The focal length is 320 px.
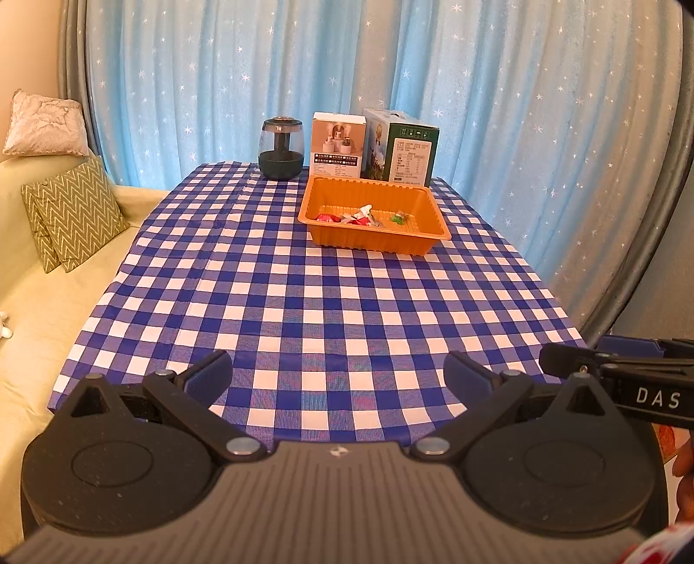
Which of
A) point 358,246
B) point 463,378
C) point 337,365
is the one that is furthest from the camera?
point 358,246

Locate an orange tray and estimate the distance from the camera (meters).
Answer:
(425,204), 0.678 meters

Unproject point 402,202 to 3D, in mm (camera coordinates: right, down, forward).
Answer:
(146, -164, 713)

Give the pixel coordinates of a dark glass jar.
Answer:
[281, 150]

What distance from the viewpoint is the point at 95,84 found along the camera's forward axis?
0.962 metres

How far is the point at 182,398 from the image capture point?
0.075 metres

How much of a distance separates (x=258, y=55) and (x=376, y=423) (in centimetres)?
111.8

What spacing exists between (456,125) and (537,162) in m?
0.321

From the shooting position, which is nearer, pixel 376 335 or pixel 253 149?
pixel 376 335

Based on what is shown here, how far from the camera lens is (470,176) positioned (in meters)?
1.054

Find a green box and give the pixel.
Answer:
[401, 152]

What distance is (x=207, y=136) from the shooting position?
44.19 inches

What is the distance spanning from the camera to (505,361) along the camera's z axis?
402 millimetres

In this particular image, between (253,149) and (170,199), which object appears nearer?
(170,199)

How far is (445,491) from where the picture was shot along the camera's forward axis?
46 mm

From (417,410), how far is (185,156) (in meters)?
1.263

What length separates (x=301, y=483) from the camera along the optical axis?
0.050 m

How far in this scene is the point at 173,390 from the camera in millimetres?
78

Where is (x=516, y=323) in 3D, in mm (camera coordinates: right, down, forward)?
(291, 80, 467)

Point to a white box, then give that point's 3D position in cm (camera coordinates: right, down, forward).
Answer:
[339, 145], at (0.3, -32.4, 76.7)

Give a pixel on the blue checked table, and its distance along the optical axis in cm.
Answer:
[329, 304], 47.3 cm

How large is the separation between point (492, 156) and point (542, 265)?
0.547m
